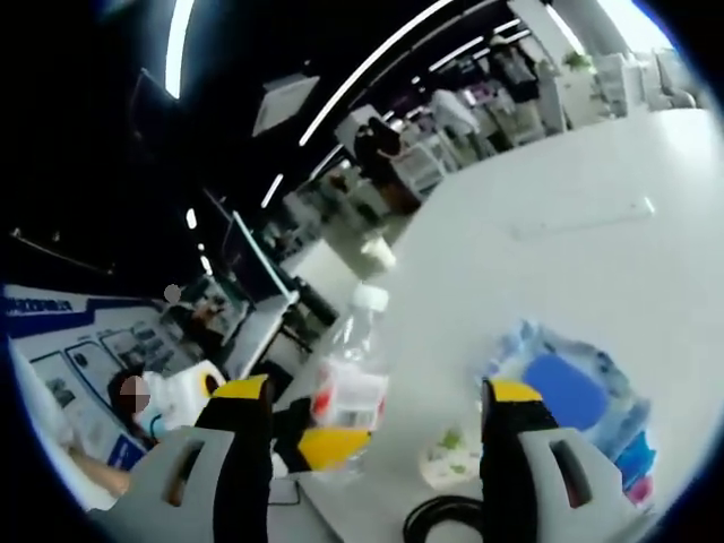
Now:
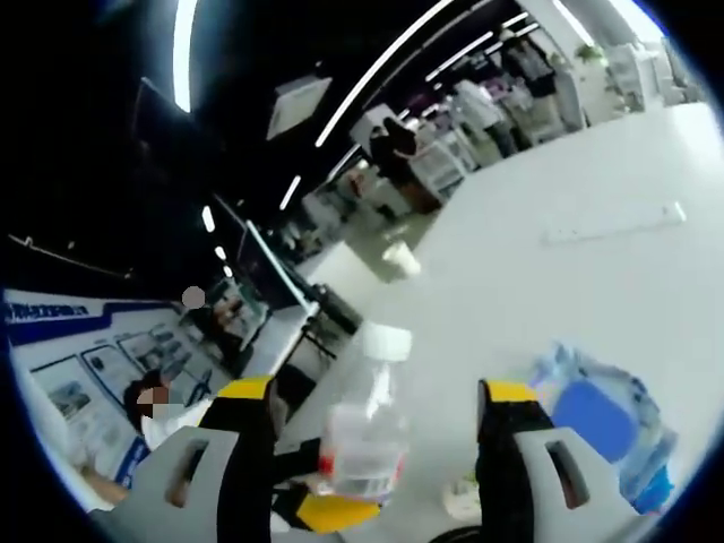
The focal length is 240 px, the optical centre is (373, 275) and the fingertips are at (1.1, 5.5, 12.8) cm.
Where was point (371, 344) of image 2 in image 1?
[358, 296]
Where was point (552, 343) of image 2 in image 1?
[517, 320]
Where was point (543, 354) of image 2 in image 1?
[509, 332]
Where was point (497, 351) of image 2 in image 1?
[466, 333]
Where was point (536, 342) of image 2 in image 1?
[504, 322]
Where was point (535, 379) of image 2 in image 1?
[502, 355]
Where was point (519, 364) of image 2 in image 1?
[486, 342]
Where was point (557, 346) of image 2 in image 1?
[522, 323]
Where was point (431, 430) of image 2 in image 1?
[403, 402]
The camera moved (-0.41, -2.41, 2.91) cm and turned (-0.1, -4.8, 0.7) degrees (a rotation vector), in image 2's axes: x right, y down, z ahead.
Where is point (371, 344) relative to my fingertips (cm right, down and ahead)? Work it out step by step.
Same point in image 1: (358, 296)
Lens distortion: small
With the camera's turn undone = (358, 296) rotated by (0.1, 4.8, -0.7) degrees = (378, 296)
Parallax in y = 296 - 344 = -48 px
Pixels from centre = 296 - 275 = 21 px
Depth = (focal length * move down - pixels from centre * move ahead) / parallax = (240 * (-2.41) - 21 * 2.91) / (-48) = (-578.4 - 61.11) / (-48) = -639.51 / (-48) = 13.3 cm
Right of the camera = (x - centre x) * depth / focal length = (371 - 373) * 13.3 / 240 = -0.1 cm
Down from the camera = (y - centre y) * depth / focal length = (344 - 275) * 13.3 / 240 = 3.8 cm
From the fingertips = (right, down, depth) - fingertips = (-0.1, 3.8, 13.3) - (1.1, 5.5, 12.8) = (-1.2, -1.7, 0.5) cm
Would closing now pinch that exact spot? maybe
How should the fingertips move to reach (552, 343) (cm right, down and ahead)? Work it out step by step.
Same point in image 1: (517, 320)
Lens distortion: too large to triangulate
Estimated depth ≈ 21.3 cm
Right of the camera ≈ 20.9 cm
Down from the camera ≈ 7.8 cm
From the fingertips = (right, down, depth) - fingertips = (20.9, 7.8, 21.3) - (1.1, 5.5, 12.8) = (19.8, 2.3, 8.5) cm
Would closing now pinch that exact spot? no
